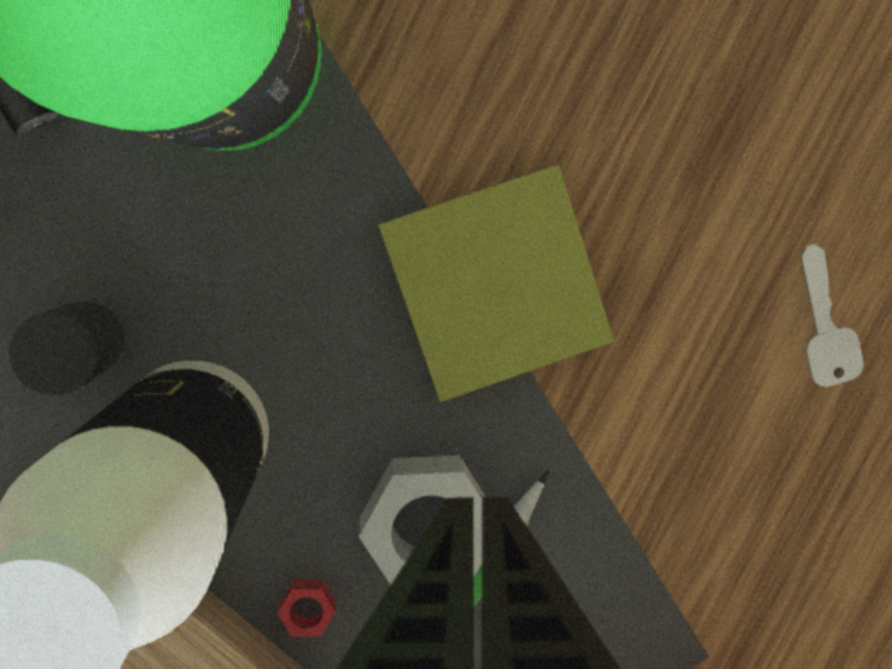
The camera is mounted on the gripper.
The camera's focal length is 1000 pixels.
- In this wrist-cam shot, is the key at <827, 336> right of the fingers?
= Yes.
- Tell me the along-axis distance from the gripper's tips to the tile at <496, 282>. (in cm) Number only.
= 19.5
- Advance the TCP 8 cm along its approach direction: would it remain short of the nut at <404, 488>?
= Yes.
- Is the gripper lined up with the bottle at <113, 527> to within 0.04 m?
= No.
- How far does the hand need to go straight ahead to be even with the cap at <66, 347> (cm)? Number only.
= 15.9
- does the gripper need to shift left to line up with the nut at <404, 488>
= Yes.
